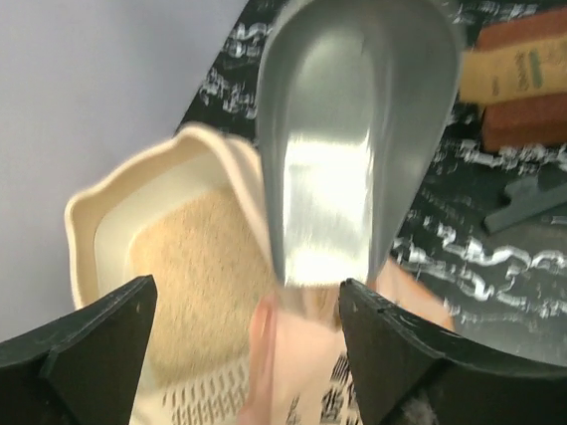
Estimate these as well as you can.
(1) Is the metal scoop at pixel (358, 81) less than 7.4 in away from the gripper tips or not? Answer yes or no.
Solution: yes
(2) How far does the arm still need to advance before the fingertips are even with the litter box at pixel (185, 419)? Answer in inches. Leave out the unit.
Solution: 1.4
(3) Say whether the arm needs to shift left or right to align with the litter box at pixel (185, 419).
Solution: left
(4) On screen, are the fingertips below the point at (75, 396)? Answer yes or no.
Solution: no
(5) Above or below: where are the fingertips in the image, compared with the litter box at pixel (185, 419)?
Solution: above
